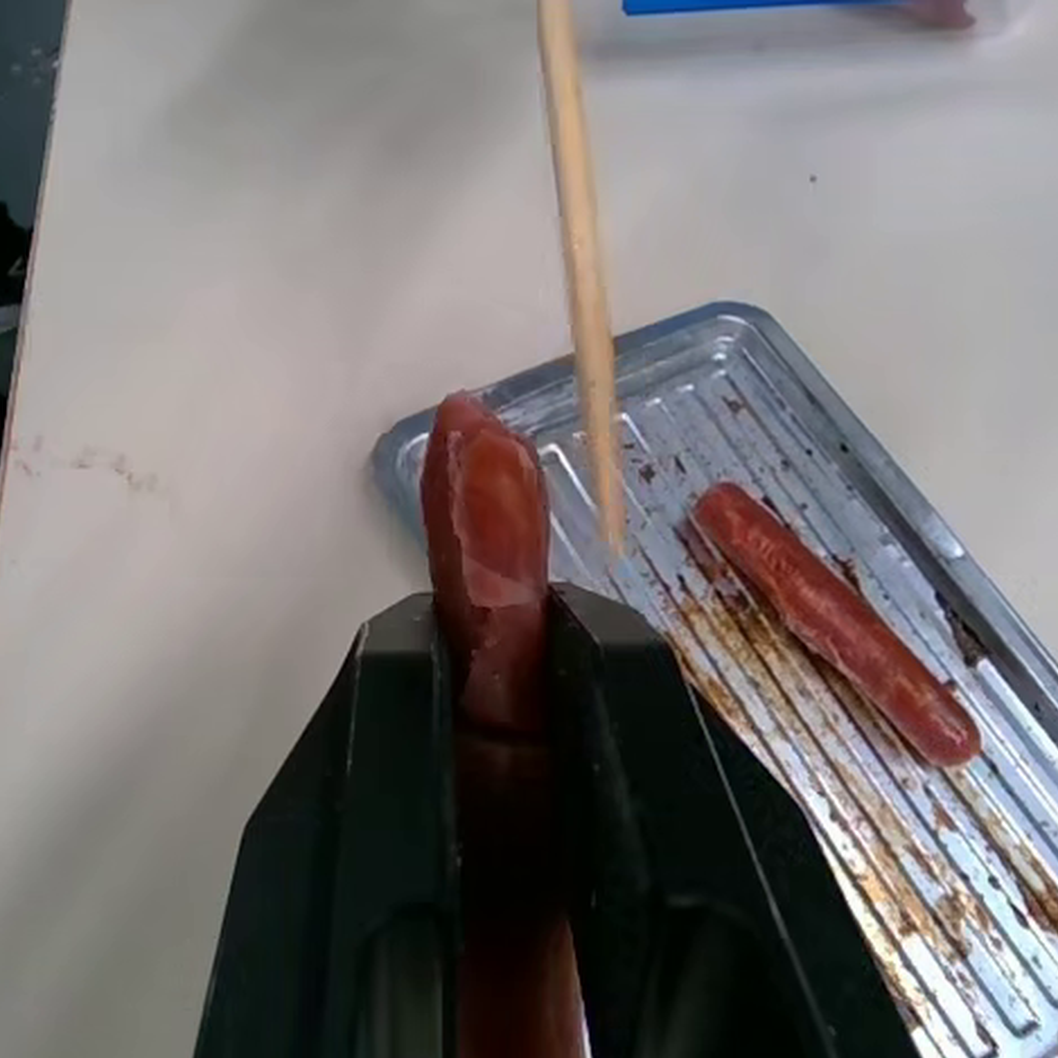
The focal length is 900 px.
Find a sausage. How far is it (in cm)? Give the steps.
Position in the image: (813, 598)
Opposite edges: (702, 496), (974, 754)
Size in the image = √((974 − 702)² + (754 − 496)²) = 375 px
Physical size ≈ 9.1 cm
Depth = focal length × physical size / size in the image = 900 × 9.1 / 375 = 21.8 cm
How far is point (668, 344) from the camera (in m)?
0.269
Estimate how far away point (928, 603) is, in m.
0.244
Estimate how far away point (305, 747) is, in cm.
7.4
